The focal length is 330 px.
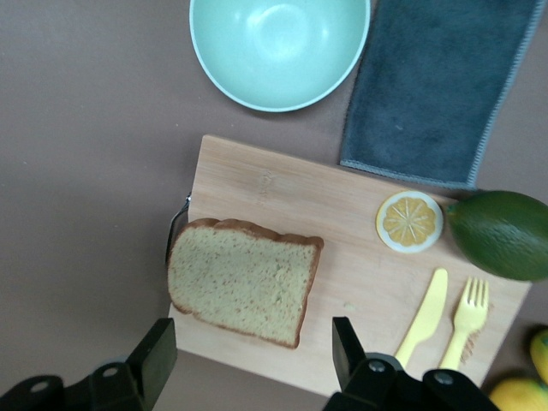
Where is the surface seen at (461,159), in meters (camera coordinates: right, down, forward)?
(0.164, -0.042, 0.292)

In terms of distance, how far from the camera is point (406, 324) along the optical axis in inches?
12.80

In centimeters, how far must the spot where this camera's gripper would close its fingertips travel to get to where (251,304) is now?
17.1

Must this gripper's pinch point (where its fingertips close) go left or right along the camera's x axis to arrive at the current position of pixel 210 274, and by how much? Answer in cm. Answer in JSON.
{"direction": "left", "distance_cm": 5.4}

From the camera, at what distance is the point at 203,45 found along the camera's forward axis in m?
0.261

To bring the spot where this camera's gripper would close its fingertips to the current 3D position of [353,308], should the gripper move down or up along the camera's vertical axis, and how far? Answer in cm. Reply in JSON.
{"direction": "down", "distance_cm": 4.2}

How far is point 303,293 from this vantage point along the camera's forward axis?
0.318 m

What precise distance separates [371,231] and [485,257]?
3.69 inches

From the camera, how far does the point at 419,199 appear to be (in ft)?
0.966

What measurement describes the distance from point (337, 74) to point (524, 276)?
8.21 inches

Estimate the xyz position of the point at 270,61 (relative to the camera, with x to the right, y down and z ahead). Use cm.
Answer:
(-0.5, -12.6, 28.7)

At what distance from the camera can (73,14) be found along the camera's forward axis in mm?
313

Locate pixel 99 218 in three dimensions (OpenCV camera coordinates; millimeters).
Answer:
(-191, 13, 357)

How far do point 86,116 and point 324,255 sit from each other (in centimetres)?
27.8

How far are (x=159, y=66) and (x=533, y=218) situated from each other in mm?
336

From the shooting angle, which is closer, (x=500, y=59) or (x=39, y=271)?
(x=500, y=59)

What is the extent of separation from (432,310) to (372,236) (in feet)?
0.308

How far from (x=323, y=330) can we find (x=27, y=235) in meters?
0.345

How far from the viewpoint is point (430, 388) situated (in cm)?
9.7

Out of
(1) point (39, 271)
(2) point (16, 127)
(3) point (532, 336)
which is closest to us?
(3) point (532, 336)

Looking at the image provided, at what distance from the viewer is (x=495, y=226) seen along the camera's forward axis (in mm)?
240

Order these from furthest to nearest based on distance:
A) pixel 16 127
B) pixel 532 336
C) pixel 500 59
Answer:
pixel 16 127
pixel 532 336
pixel 500 59

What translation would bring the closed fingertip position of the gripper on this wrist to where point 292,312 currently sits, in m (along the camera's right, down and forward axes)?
(0.027, 0.045, 0.161)

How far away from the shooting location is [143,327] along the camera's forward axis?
0.380 m

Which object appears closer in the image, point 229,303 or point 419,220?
point 419,220

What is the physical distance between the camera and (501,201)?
0.800ft
